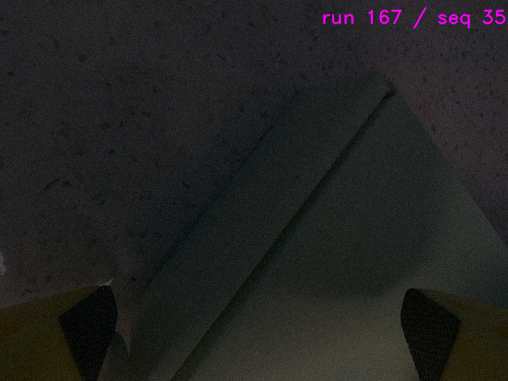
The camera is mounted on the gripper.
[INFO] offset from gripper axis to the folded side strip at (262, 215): 0.1 centimetres to the right and 3.1 centimetres up
